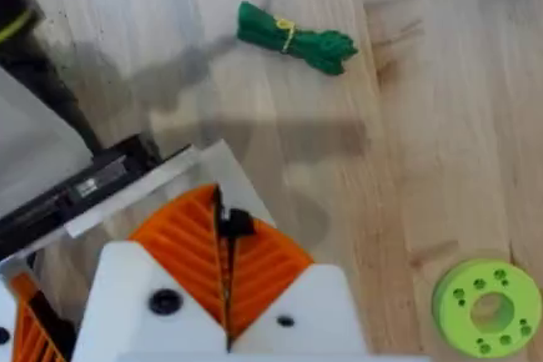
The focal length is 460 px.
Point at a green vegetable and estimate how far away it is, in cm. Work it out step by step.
Position in the image: (295, 39)
Edge pixels: (237, 15), (348, 58)
Apparent span = √((348 − 237)² + (58 − 15)²) = 119 px
True span ≈ 9.6 cm
Distance = focal length × true span / apparent span = 460 × 9.6 / 119 = 37.1 cm
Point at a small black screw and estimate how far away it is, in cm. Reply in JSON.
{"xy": [236, 225], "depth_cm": 18.3}
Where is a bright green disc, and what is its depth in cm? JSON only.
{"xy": [488, 308], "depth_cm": 41.2}
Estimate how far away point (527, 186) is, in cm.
40.1
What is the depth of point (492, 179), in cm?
40.1
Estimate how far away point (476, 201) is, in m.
0.404
